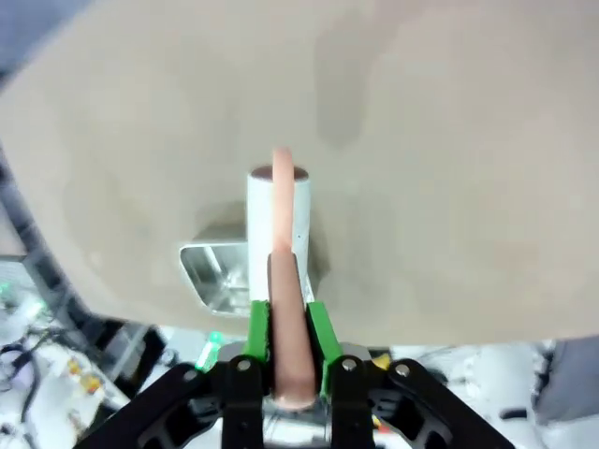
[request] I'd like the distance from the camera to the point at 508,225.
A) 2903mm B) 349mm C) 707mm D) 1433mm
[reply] B) 349mm
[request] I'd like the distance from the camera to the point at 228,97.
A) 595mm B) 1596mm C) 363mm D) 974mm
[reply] C) 363mm
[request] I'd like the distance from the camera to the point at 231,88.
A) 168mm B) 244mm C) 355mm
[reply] C) 355mm
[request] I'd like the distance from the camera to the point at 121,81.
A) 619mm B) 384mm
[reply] B) 384mm
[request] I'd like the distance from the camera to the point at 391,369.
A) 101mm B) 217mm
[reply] A) 101mm
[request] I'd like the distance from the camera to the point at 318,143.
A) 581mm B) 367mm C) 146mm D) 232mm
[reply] B) 367mm
